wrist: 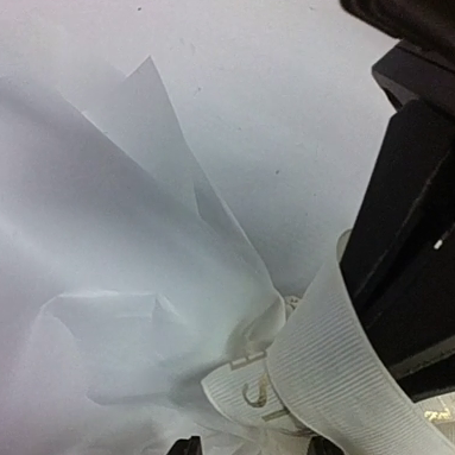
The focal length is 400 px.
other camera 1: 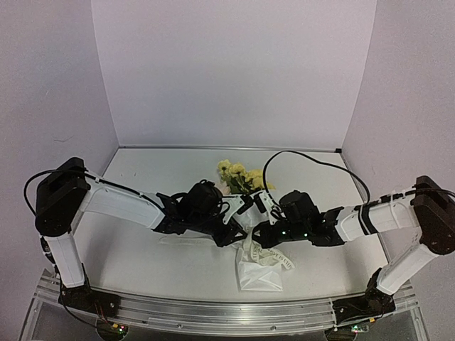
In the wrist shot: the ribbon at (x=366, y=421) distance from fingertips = 0.03 meters
